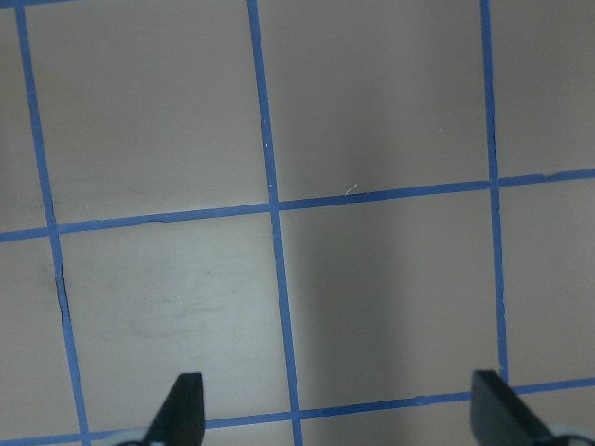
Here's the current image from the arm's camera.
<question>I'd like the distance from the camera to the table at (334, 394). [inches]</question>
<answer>19.6</answer>
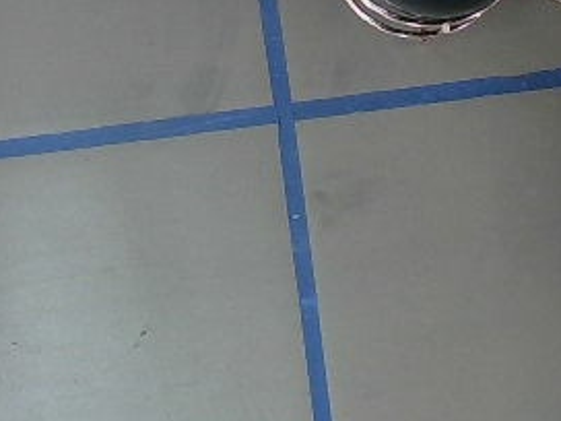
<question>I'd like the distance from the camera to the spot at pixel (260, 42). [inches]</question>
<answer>20.1</answer>
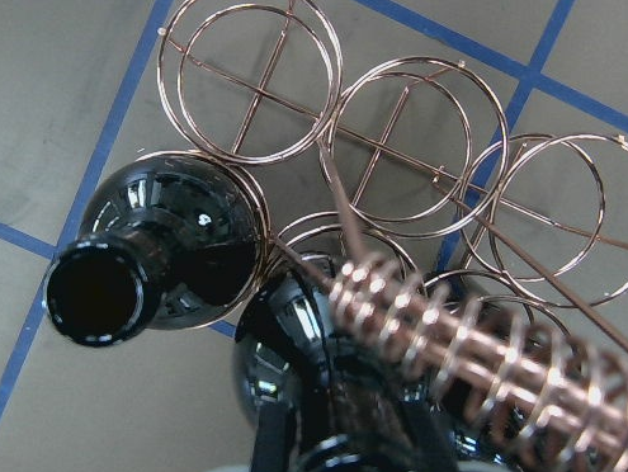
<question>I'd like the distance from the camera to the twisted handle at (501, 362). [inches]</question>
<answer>6.5</answer>
